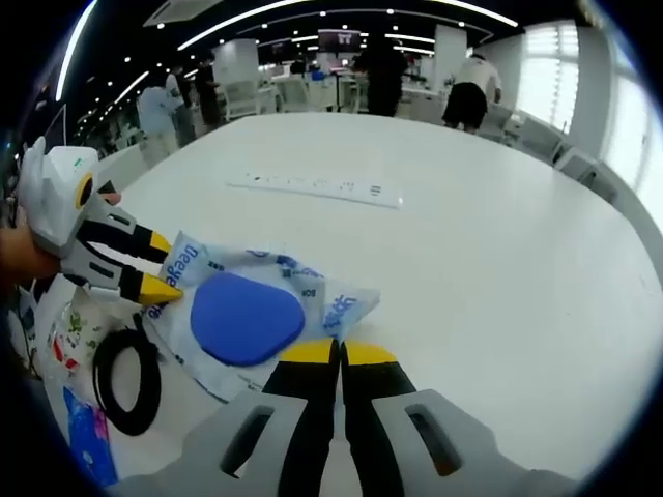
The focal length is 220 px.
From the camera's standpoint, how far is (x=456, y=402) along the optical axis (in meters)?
0.11

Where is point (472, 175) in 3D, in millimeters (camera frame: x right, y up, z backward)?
(270, 136, -358)

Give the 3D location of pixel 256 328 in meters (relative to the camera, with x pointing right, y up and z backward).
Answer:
(-0.057, -0.061, -0.143)

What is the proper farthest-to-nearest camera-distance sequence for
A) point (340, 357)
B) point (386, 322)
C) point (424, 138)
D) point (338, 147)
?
1. point (424, 138)
2. point (338, 147)
3. point (386, 322)
4. point (340, 357)

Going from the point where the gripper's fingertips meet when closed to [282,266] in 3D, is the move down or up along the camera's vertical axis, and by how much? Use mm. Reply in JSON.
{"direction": "up", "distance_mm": 35}

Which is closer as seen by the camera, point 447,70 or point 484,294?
point 484,294

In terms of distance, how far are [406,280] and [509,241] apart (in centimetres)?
17.1

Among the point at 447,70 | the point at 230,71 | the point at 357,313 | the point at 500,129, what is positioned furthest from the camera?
the point at 447,70

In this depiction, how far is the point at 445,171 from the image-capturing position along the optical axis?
361 mm

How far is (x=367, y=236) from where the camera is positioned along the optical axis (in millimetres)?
237

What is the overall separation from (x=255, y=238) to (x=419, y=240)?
0.18 metres

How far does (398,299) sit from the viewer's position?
179 mm

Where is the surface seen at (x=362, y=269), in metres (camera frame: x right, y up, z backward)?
(0.025, -0.024, -0.204)

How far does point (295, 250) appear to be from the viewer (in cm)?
22.4

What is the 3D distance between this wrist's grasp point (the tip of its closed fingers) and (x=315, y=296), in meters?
0.04

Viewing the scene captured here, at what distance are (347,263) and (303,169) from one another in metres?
0.22

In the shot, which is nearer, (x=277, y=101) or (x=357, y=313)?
(x=357, y=313)

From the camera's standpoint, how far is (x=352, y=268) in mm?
205

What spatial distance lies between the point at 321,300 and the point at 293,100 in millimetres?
2908

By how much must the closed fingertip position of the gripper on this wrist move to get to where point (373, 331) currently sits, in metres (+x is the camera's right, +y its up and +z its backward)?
(0.018, -0.012, -0.031)

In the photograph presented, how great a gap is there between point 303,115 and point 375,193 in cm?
63.5

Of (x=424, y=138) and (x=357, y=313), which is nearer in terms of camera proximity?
(x=357, y=313)

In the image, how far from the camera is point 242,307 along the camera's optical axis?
0.16 m

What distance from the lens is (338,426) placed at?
0.352 ft

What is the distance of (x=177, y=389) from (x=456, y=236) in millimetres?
324

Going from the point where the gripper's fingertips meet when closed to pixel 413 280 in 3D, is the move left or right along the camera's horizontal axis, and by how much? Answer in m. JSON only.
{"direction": "right", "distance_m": 0.061}

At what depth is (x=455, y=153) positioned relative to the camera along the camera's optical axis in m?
0.44
